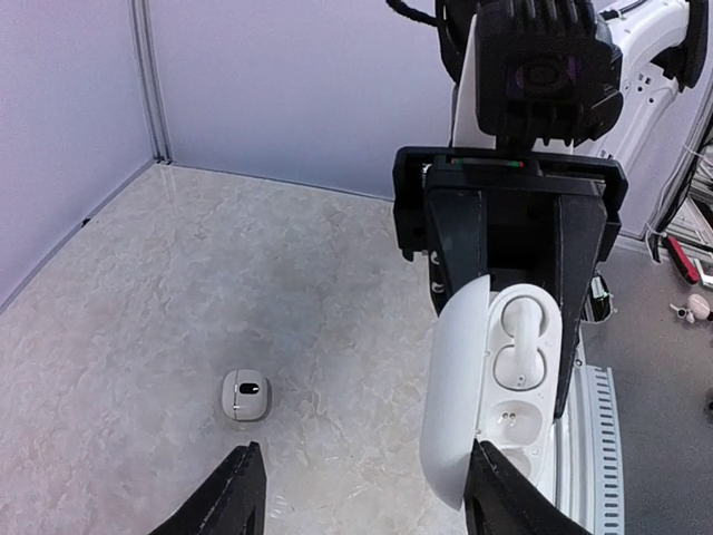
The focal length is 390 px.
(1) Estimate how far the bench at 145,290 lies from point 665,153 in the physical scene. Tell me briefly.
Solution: Around 84.7 centimeters, point to point.
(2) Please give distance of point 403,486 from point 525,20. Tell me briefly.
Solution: About 35.7 centimeters.
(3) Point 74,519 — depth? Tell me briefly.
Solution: 25.2 centimeters.
